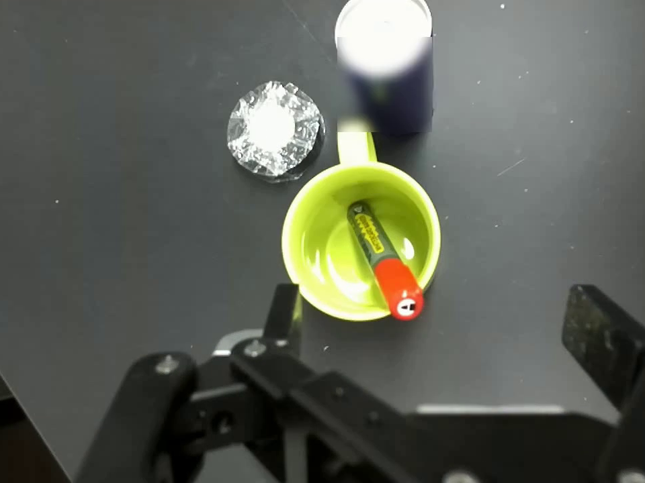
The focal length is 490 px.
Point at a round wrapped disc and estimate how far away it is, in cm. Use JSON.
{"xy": [274, 131], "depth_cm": 36.5}
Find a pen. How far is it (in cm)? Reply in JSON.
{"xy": [385, 261], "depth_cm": 28.1}
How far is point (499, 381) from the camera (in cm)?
33.6
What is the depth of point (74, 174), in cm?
41.7
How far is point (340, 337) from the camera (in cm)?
36.0
